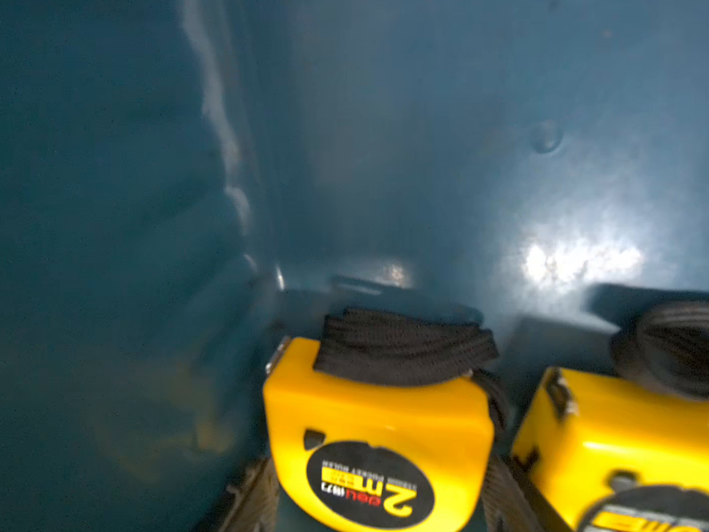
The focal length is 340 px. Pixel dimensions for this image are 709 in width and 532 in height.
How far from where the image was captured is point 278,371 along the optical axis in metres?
0.085

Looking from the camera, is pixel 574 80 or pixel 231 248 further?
pixel 231 248

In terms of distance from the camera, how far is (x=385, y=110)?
6.6 centimetres

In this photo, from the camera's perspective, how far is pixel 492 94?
6.2cm

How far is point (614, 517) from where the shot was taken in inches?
2.97

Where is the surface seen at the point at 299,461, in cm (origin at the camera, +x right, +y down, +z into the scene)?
(-1.4, 4.8, 8.7)

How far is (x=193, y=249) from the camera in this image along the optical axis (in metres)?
0.071

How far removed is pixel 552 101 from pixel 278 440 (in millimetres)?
92

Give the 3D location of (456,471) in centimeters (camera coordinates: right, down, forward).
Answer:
(2.5, 4.6, 8.0)

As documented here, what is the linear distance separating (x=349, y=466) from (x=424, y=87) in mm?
82

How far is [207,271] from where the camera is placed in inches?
2.94

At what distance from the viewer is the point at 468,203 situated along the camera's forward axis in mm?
73

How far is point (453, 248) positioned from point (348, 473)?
59 millimetres

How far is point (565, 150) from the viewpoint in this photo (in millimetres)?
64

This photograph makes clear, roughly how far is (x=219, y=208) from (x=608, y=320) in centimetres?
9.6

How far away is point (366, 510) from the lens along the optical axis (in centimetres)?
8.9

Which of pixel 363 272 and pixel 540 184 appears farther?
pixel 363 272

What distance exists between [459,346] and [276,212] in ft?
0.182

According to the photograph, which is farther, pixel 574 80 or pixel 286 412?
pixel 286 412

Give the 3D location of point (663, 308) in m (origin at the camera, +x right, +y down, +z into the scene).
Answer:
(0.069, 0.009, 0.073)

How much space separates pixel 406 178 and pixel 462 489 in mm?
72
